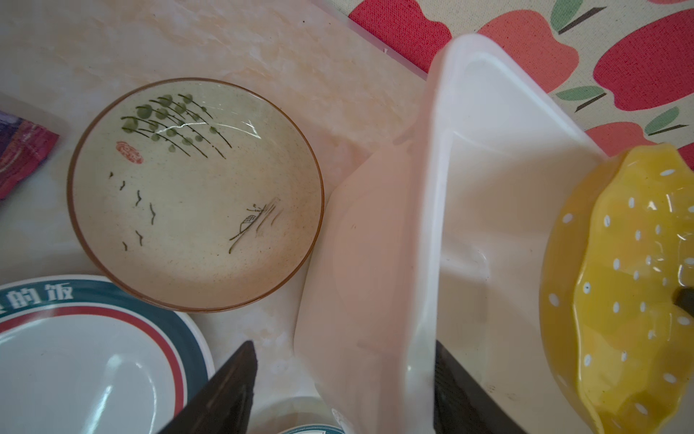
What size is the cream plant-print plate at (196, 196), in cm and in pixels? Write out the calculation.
True span ≈ 17.6 cm
Edge pixels: (195, 78), (195, 310)
Span in the image = 310 − 78 = 232 px
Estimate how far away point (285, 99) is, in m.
0.270
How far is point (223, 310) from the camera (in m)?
0.179
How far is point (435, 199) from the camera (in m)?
0.089
